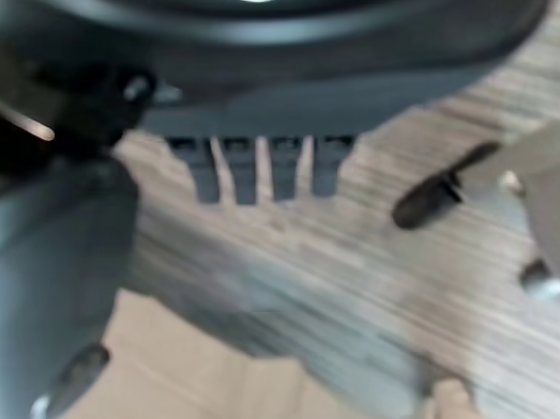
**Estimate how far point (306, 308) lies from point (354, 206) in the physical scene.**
Approximately 11.5 in

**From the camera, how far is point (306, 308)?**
Approximately 30.4 in

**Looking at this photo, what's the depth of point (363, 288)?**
Approximately 26.8 in

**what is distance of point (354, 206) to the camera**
Approximately 24.8 in

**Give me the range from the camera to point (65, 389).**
Approximately 3.5 in

